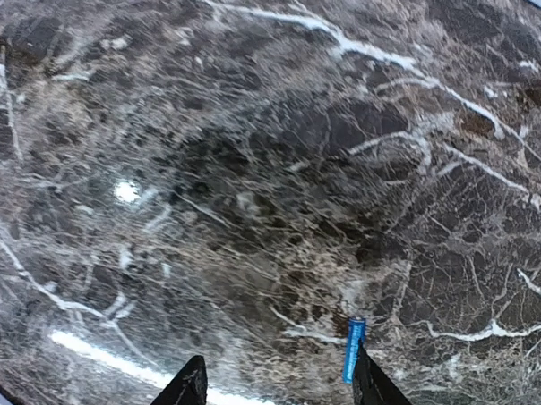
What's the remaining forward stroke to the blue battery @ [356, 324], in centimetres? Use a full sentence.
=> Looking down the gripper's axis, the fingertips are behind the blue battery @ [356, 324] by 6.5 cm.
To get my fingers lined up with the blue battery @ [356, 324], which way and how far do I move sideways, in centimetres? Use a full sentence.
=> The side offset from the fingertips to the blue battery @ [356, 324] works out to 4.6 cm to the right.
